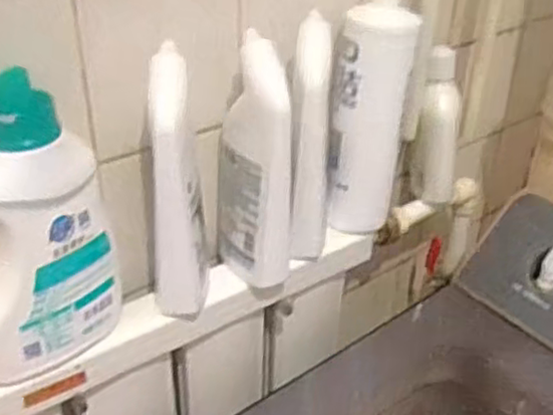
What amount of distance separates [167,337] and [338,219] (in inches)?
9.00

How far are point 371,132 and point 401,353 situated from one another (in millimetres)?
371

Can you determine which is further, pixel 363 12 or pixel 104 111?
pixel 363 12

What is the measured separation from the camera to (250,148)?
1.985 ft

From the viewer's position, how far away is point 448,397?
0.927 meters

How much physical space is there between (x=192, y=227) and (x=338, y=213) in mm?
204

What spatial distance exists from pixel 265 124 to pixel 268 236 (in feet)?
0.374

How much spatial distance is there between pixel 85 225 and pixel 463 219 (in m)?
0.536

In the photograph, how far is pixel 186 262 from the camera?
0.617m

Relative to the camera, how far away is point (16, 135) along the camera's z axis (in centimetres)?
49.6

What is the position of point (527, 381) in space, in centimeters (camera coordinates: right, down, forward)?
(33.0, 22.8, 89.9)

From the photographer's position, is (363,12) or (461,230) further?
(461,230)

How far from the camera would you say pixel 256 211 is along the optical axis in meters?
0.630

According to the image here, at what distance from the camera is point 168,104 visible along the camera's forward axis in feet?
1.767

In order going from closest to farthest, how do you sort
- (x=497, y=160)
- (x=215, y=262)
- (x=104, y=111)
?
1. (x=104, y=111)
2. (x=215, y=262)
3. (x=497, y=160)

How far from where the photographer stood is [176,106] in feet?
1.779

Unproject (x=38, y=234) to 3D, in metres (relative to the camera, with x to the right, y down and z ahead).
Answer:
(-0.182, 0.021, 0.522)

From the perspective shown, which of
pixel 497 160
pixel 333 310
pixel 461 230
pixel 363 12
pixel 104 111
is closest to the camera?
pixel 104 111

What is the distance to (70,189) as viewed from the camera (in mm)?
528

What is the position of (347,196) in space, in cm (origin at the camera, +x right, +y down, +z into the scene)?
(7.7, -1.2, 74.3)

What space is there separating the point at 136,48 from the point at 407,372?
589 millimetres

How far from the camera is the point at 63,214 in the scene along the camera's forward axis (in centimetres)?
53.2
